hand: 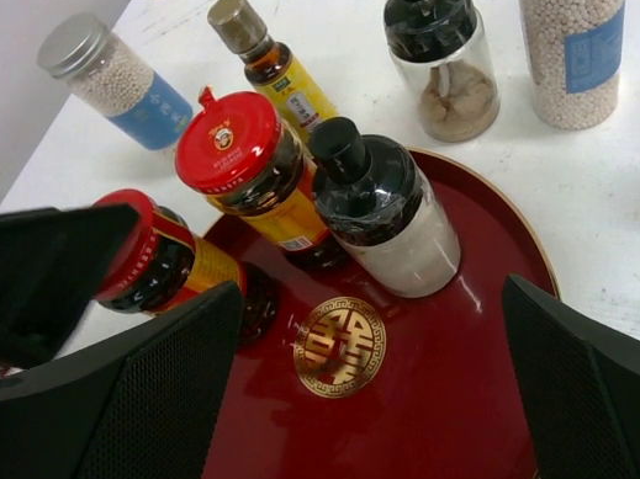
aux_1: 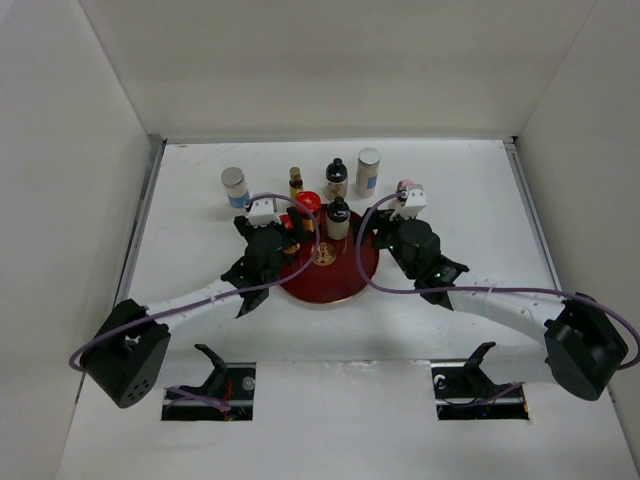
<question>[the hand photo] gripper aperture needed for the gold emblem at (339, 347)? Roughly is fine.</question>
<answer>0.07 metres.</answer>
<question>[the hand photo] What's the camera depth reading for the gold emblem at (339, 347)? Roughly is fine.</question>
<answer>0.33 metres.</answer>
